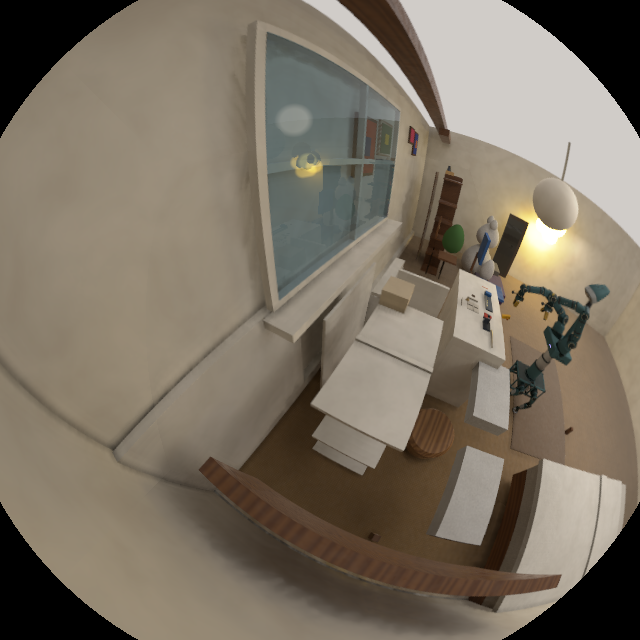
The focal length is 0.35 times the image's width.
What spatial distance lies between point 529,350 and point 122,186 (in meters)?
4.67

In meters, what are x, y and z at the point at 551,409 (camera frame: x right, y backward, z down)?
(3.285, -1.711, 1.270)

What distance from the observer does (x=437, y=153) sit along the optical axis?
3.70 m

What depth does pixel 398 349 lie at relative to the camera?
49.81 inches

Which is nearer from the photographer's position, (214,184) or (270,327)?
(214,184)

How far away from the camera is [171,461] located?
2.665ft

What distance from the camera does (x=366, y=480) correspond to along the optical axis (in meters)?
1.53

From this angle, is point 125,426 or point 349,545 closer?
point 349,545

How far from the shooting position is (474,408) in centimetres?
124.1

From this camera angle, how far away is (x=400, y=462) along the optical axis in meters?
1.63

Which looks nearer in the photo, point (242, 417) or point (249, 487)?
point (249, 487)

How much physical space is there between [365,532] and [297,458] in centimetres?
90.7

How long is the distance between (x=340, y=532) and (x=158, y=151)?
1.81 m

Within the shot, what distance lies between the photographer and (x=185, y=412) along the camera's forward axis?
0.84 meters

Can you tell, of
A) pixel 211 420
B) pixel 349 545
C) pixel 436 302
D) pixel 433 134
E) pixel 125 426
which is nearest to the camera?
pixel 349 545

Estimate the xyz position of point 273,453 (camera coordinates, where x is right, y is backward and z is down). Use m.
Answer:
(-0.414, -1.702, 1.189)

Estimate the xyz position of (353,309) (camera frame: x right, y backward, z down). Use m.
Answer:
(0.292, -1.917, -0.091)

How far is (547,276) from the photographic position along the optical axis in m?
3.58

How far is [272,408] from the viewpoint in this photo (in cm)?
170.1

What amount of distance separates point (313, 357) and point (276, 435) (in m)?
0.90

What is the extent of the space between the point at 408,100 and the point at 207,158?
10.261ft

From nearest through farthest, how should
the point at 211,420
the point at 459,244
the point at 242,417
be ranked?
1. the point at 211,420
2. the point at 242,417
3. the point at 459,244

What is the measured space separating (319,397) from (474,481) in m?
1.15
